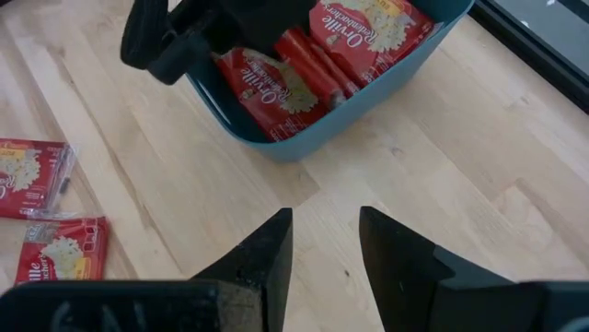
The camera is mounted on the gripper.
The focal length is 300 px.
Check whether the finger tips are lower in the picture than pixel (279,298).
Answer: no
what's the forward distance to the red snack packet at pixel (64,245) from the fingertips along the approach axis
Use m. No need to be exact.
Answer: 0.20 m
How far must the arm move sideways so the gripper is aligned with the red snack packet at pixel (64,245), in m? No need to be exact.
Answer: 0.29 m left
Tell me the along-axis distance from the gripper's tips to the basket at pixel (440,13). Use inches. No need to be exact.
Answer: 10 in
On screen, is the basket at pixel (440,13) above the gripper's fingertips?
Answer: yes
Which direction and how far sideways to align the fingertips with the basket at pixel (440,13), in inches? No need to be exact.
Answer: 6 in right
